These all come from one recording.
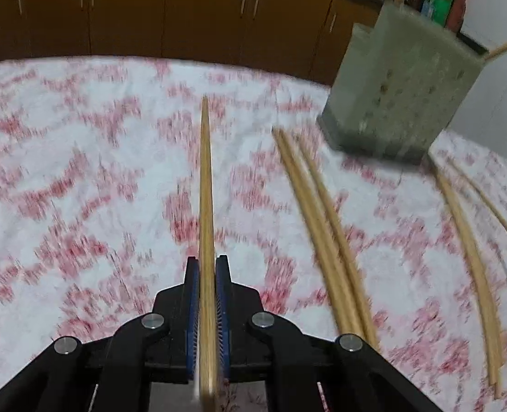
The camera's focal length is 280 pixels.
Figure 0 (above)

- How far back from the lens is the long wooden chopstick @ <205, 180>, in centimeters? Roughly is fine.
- Depth: 17 centimeters.
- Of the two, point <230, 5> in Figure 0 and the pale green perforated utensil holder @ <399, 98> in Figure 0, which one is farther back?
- Point <230, 5> in Figure 0, by depth.
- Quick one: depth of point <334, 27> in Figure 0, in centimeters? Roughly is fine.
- Somewhere near 117 centimeters.
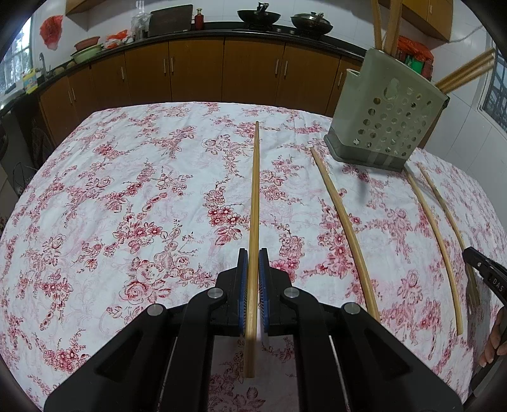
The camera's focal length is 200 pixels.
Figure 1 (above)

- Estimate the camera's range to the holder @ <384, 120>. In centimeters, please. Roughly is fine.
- 17 centimeters or so.
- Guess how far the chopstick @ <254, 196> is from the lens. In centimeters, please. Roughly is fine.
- About 16 centimeters.
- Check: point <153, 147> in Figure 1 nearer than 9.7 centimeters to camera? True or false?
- False.
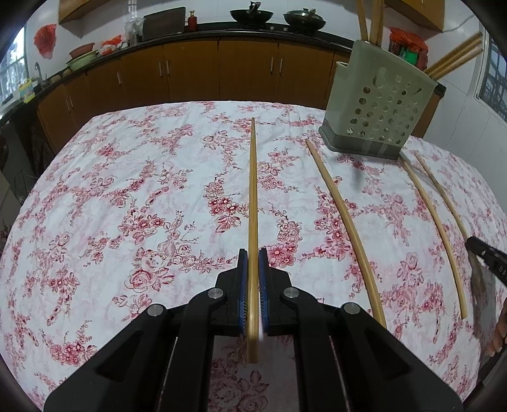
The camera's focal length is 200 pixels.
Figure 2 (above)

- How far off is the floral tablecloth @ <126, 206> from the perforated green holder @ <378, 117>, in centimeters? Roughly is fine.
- They're about 29 centimeters apart.
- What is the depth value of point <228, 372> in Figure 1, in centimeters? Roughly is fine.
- 8 centimeters from the camera.
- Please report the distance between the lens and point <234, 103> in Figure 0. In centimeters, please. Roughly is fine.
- 26 centimeters.
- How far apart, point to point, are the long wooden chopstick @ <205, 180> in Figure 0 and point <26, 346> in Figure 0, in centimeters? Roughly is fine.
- I'd say 14 centimeters.
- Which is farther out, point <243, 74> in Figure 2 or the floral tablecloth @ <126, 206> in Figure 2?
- Point <243, 74> in Figure 2.
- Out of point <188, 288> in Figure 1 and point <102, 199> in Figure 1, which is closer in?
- Point <188, 288> in Figure 1 is closer.
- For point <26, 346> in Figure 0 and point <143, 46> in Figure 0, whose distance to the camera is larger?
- Point <143, 46> in Figure 0 is farther.
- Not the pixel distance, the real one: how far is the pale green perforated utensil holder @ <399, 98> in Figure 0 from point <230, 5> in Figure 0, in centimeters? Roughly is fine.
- About 119 centimeters.
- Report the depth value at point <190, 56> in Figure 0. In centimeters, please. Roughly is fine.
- I'd say 123 centimeters.
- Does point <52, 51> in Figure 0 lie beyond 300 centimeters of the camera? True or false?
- False.
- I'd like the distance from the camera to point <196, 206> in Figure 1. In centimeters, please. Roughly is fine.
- Depth: 16 centimeters.
